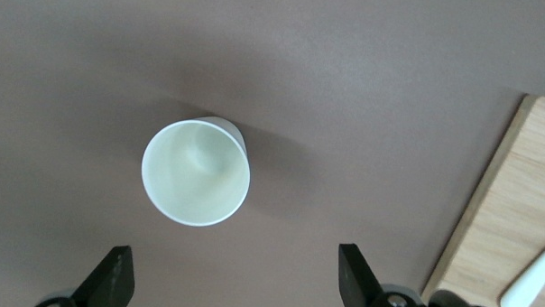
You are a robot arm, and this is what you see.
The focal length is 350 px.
Ignoring sideways offset, the cup is ahead of the fingertips along the gripper's axis by 0.159 m.
The distance between the lens and the wooden cutting board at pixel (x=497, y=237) is 0.304 m.
The TCP must translate sideways to align with the wooden cutting board, by 0.222 m right.
Relative to where the gripper currently aims, the cup lies 0.045 m left and 0.006 m up.
